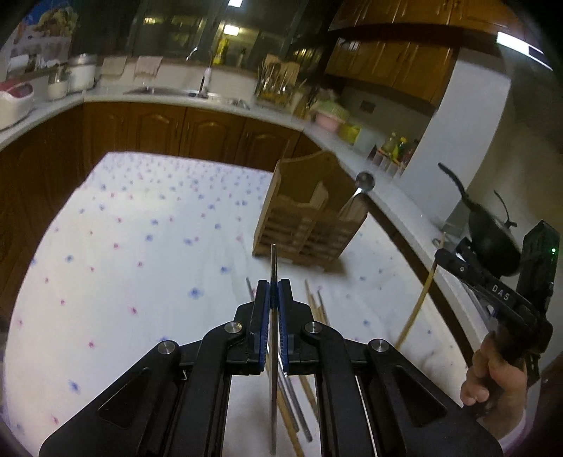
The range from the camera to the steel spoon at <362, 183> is 32.0 cm.
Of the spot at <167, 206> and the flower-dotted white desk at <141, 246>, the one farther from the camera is the spot at <167, 206>.
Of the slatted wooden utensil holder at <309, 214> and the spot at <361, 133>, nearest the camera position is the slatted wooden utensil holder at <309, 214>.
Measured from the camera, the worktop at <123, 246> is 26.5 cm away.
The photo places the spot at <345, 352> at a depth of 5.8 cm.
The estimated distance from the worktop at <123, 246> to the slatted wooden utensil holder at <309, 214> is 27.5 cm.
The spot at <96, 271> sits 21.7 cm from the camera.
